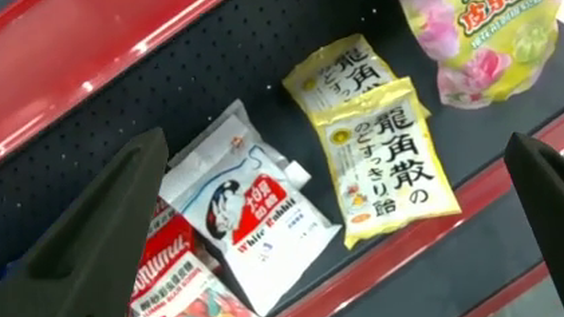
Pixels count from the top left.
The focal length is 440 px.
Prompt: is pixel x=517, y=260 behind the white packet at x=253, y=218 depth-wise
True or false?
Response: true

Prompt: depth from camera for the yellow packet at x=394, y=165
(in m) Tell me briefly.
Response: The distance between the lens and the yellow packet at x=394, y=165 is 0.503 m.

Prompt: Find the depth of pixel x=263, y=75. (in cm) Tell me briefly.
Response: The camera is separated from pixel x=263, y=75 by 64.1 cm.

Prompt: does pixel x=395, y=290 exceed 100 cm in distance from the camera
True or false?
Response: false

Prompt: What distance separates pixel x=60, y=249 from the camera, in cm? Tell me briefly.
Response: From where the picture was taken, pixel x=60, y=249 is about 9.0 cm away.

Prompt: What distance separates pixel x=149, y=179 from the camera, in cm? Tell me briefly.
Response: Looking through the camera, pixel x=149, y=179 is about 11.7 cm away.

